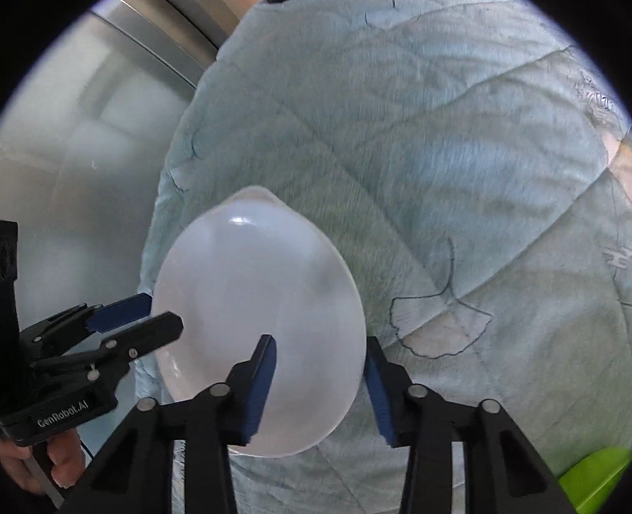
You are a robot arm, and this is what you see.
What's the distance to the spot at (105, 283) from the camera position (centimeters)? 46.9 centimeters or so.
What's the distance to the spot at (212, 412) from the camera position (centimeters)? 6.0 centimeters or so.
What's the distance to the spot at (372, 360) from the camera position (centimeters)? 9.5 centimeters or so.
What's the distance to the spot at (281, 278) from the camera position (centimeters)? 13.1 centimeters or so.
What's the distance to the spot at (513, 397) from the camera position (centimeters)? 9.4 centimeters or so.
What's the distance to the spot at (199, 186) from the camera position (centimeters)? 18.9 centimeters or so.
